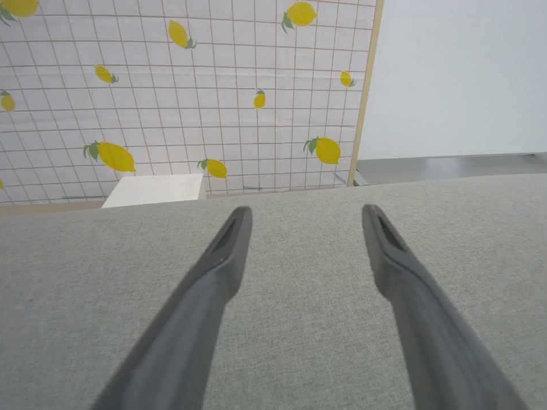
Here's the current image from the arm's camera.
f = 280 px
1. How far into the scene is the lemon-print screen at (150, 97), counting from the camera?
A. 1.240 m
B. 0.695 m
B
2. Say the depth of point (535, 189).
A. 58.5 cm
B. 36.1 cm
B
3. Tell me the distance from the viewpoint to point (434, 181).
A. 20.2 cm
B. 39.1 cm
B
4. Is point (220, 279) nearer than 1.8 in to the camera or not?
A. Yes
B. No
B
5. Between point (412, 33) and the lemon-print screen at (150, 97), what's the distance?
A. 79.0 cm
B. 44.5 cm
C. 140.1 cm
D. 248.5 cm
A
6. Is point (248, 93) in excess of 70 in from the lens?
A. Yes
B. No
B
